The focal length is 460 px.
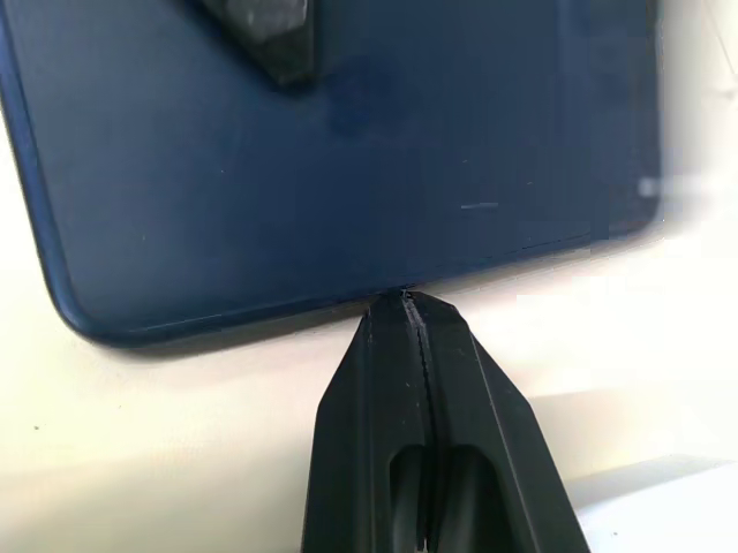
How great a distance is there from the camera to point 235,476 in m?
0.094

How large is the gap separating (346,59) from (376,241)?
0.037 metres

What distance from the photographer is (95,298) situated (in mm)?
77

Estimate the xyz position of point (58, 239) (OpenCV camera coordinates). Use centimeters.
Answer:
(-5.1, -0.6, 7.5)

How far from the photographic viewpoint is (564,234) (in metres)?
0.114

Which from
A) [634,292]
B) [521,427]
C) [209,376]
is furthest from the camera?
[634,292]

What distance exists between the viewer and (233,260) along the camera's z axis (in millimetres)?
84

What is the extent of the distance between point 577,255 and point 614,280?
0.040ft

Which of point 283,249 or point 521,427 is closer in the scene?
point 521,427

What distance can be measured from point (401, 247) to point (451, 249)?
1.3 cm

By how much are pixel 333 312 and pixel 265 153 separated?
1.35 inches

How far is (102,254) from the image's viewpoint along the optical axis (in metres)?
0.077

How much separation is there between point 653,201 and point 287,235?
0.103 m

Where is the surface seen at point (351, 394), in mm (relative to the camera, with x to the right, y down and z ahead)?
(-2, 17, 64)

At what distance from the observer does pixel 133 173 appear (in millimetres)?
79

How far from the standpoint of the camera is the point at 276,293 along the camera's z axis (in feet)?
0.286

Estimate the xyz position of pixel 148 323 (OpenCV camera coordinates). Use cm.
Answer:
(-3.8, 0.8, 8.0)

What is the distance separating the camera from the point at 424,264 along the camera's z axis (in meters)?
0.098

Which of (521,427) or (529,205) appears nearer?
(521,427)

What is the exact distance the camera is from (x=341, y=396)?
64mm

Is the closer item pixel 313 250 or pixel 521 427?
pixel 521 427

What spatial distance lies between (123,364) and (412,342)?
53mm

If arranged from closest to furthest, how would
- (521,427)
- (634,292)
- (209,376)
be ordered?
(521,427) → (209,376) → (634,292)
